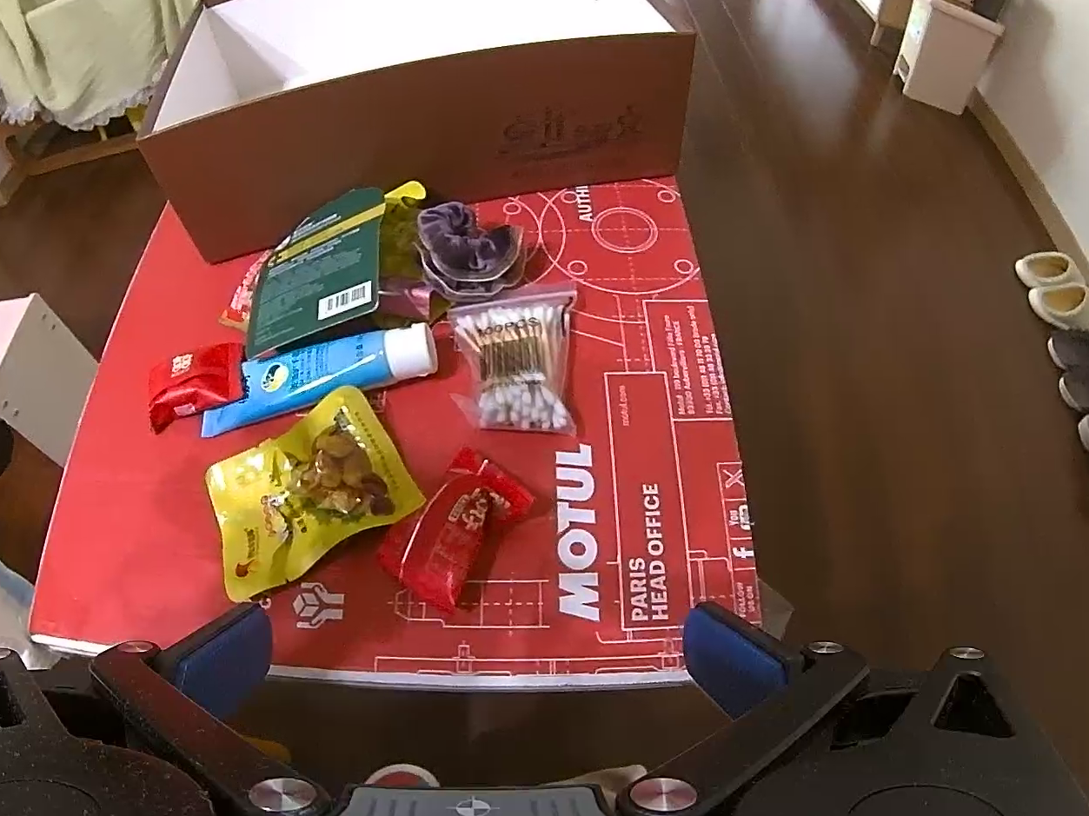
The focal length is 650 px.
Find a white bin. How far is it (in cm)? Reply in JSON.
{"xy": [948, 43], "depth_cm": 125.6}
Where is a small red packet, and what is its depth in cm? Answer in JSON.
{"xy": [188, 386], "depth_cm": 35.2}
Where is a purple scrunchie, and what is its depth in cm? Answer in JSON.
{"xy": [466, 247], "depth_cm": 34.9}
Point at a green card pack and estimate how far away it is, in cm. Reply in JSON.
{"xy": [322, 273], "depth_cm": 34.8}
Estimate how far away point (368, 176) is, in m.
0.379
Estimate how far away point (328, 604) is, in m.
0.302
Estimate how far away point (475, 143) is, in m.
0.371
